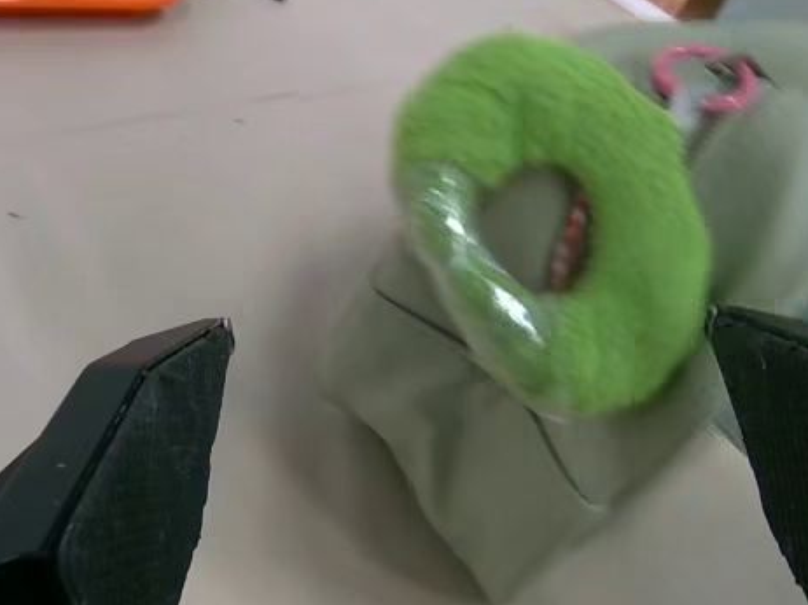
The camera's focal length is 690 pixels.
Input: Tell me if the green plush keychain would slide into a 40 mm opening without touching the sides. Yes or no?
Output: no
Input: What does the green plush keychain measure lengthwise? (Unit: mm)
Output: 84
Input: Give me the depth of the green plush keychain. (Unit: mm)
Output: 142
